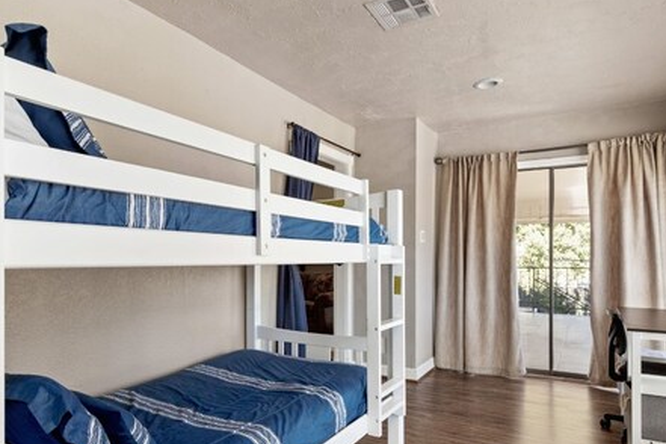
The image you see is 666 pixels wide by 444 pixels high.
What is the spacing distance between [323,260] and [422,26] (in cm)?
151

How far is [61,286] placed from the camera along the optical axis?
1.95 meters

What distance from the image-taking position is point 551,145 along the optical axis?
4.36 m

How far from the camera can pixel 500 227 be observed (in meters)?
4.46

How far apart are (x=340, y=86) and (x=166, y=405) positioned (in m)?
2.53

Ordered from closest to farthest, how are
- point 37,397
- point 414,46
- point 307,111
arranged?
point 37,397 → point 414,46 → point 307,111

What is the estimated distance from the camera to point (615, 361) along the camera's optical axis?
10.3 ft

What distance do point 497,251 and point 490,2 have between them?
260 cm

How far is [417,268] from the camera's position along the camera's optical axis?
4286 millimetres

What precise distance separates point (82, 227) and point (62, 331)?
1.20m

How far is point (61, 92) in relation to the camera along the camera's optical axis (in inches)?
38.8

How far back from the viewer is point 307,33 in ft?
8.83

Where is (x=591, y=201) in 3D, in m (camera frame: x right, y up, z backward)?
(2.24, 0.17, -4.14)

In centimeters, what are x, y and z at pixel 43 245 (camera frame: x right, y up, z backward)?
(-61, -5, -95)

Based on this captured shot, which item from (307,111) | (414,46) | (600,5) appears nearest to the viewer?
(600,5)

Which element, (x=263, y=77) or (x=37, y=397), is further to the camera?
(x=263, y=77)

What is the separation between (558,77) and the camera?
3419 millimetres

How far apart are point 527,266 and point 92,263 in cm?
437

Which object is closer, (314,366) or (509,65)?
(314,366)

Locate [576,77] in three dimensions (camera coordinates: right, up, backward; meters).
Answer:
(1.73, 1.03, -3.42)

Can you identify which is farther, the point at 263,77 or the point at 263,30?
the point at 263,77

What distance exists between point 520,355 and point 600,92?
2349 millimetres

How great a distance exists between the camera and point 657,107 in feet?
13.1
